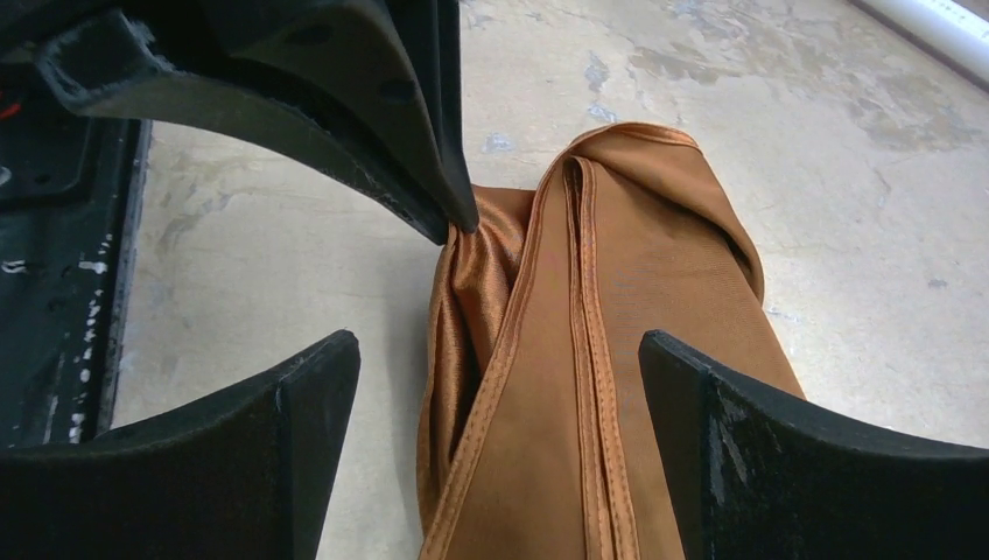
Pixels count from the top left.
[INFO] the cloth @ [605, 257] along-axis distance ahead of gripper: 7.0 centimeters
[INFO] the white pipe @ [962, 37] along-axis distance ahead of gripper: 25.7 centimeters
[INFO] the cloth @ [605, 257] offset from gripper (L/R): Right by 4.7 centimeters
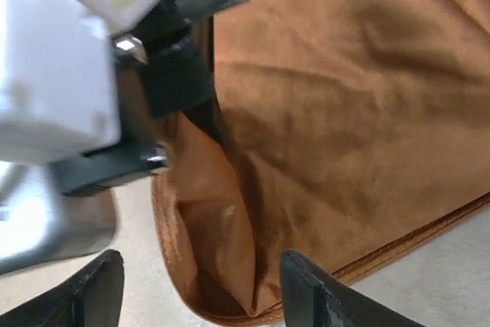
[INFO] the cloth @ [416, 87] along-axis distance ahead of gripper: 9.0 centimeters
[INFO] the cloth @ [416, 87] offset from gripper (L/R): Right by 9.8 centimeters
